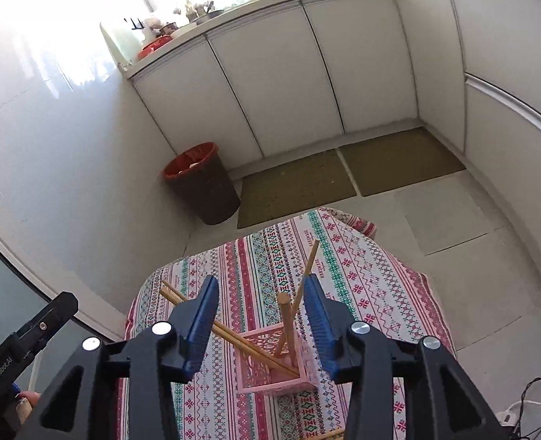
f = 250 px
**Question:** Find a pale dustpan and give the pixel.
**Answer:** There isn't a pale dustpan in this view.

**Question:** What's the z-distance of the striped tablecloth located at [266, 261] from the camera, in mm? Answer in a sentence.
**Answer:** That's 469 millimetres.

